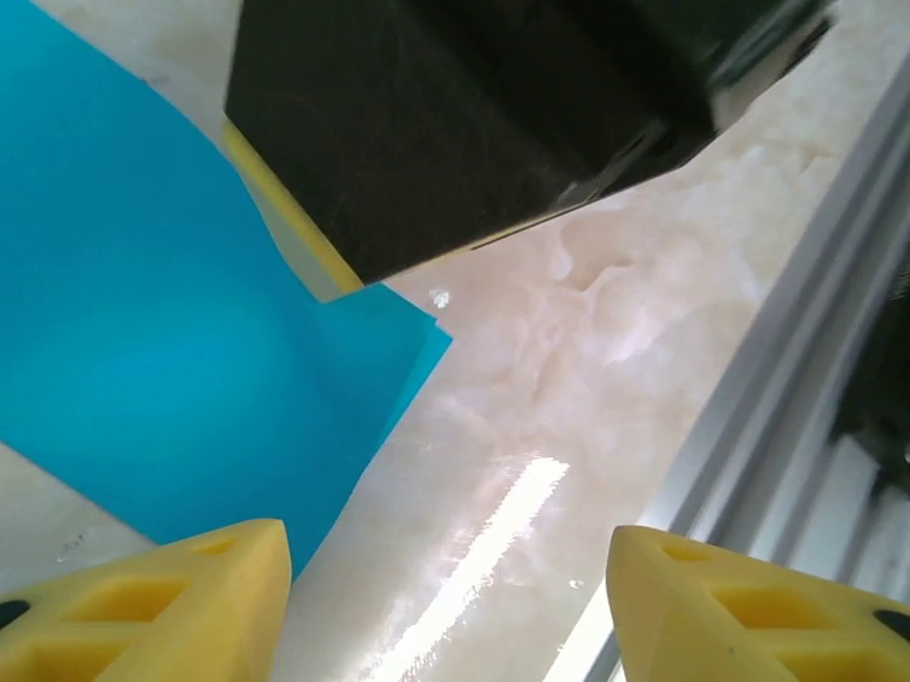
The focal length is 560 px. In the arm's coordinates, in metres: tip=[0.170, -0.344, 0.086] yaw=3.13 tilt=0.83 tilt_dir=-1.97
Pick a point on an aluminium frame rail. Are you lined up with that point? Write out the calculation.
Aluminium frame rail: at (811, 412)
Going straight down, the gripper lands at: (349, 535)
Offset right in the picture ~ 0.195 m
Offset up in the picture ~ 0.049 m
Picture right, in the arm's axes = (cos(yaw), sin(yaw)) = (cos(3.13), sin(3.13)) = (-1.000, 0.012)
Picture up, in the arm's axes = (-sin(yaw), cos(yaw)) = (-0.012, -1.000)
Move = offset right * picture right + offset up * picture up = 0.195 * (-1.000, 0.012) + 0.049 * (-0.012, -1.000) = (-0.196, -0.047) m
New position = tip + move = (0.170, -0.344) + (-0.196, -0.047) = (-0.026, -0.391) m
Length of the move = sqrt((-0.196)**2 + (-0.047)**2) = 0.202 m
Lined up (within 0.02 m)? 0.202 >= 0.02, so no
